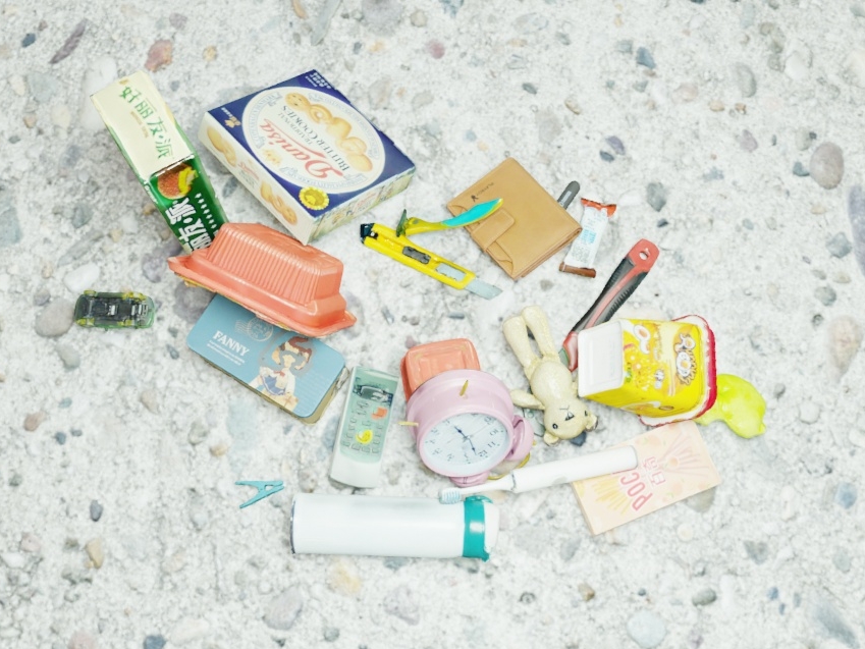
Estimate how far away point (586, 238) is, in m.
1.100
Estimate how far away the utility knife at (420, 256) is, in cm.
110.9
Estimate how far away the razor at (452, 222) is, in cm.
109.0
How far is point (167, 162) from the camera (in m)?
0.977
